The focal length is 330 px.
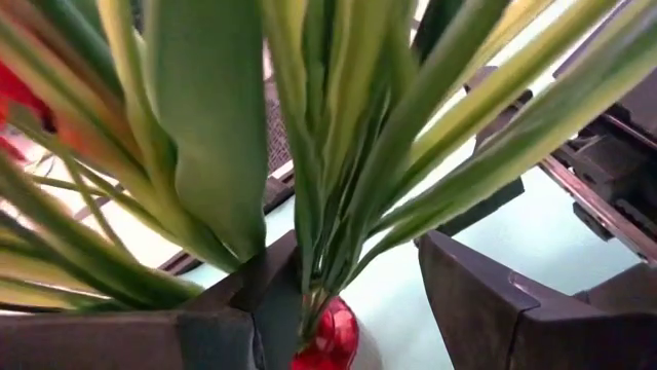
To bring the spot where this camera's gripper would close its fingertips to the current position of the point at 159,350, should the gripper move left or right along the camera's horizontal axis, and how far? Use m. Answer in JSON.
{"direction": "left", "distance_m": 0.029}

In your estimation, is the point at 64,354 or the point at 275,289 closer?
the point at 64,354

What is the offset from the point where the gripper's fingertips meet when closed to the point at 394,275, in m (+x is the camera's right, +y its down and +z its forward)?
(0.044, 0.056, 0.176)

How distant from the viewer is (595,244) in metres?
0.265

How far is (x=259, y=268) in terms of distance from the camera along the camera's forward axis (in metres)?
0.076

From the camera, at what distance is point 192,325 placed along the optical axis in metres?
0.039

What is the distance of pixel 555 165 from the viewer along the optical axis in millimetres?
165

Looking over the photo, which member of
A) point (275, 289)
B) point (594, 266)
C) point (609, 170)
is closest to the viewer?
point (275, 289)

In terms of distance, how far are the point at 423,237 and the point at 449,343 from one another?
0.030 metres

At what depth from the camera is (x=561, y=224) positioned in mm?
280

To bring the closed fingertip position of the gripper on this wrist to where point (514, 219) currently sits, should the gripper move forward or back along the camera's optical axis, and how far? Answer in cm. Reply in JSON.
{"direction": "forward", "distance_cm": 18.1}

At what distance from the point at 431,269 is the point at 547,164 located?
111mm

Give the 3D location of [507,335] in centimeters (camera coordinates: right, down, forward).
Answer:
(3.3, 2.7, 6.1)

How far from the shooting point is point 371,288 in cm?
28.4

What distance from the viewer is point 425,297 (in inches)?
10.70

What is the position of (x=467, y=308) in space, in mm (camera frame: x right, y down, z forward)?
(31, 27, 75)

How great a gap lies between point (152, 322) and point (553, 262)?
1.006ft

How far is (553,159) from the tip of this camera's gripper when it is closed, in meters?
0.119

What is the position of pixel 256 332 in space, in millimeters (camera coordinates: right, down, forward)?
(-14, 26, 60)

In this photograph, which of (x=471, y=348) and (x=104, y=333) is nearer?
(x=104, y=333)

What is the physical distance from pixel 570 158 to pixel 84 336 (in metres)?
0.193

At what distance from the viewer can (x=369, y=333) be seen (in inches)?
10.42

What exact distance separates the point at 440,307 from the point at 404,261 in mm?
206

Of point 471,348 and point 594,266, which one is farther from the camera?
point 594,266

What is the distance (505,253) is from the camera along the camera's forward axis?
0.909 ft

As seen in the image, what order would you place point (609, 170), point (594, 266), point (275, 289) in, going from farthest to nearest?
point (594, 266)
point (609, 170)
point (275, 289)

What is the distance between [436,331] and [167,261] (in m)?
0.261
